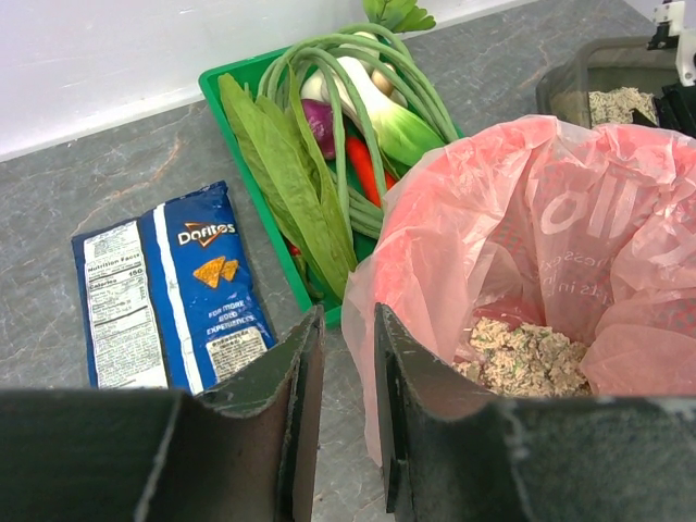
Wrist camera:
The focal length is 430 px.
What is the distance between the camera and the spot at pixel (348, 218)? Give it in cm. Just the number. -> 44.5
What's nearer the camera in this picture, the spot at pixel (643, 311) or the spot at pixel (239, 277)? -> spot at pixel (643, 311)
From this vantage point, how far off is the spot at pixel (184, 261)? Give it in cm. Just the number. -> 43.3
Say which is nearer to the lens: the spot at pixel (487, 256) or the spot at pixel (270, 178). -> spot at pixel (487, 256)
